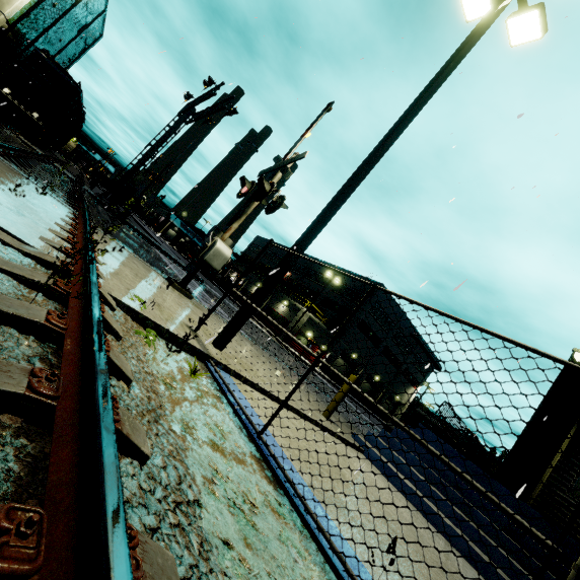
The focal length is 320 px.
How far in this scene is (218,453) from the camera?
8.70ft

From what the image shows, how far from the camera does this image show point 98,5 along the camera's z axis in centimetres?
3085

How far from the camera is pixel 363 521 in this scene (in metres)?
3.59

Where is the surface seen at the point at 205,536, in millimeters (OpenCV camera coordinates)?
(-438, 1274, 1722)

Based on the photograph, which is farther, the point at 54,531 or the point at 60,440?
the point at 60,440

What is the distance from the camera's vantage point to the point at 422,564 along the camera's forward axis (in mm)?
3772

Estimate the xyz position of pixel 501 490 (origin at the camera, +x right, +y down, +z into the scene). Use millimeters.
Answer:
(5011, 4725, 7803)

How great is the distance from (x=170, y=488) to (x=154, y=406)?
2.66 feet

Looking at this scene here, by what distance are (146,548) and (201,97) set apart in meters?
22.2

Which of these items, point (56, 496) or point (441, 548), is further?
point (441, 548)

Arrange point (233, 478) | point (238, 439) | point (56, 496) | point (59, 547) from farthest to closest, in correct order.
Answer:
point (238, 439) → point (233, 478) → point (56, 496) → point (59, 547)

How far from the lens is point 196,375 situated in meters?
3.84

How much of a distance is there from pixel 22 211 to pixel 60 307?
8.54 feet

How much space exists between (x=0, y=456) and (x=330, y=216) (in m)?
5.39

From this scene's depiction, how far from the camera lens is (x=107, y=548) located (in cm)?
83

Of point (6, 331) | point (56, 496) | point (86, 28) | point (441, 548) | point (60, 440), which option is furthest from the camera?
point (86, 28)

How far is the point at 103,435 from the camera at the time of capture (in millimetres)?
1182

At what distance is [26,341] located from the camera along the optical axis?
1.88 meters

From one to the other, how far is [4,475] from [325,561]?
2202 mm

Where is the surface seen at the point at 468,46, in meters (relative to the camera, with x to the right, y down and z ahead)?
(3.61, -4.93, 6.37)

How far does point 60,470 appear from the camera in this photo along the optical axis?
3.72 ft

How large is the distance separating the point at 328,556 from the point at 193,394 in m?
1.81

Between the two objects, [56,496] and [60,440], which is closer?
[56,496]
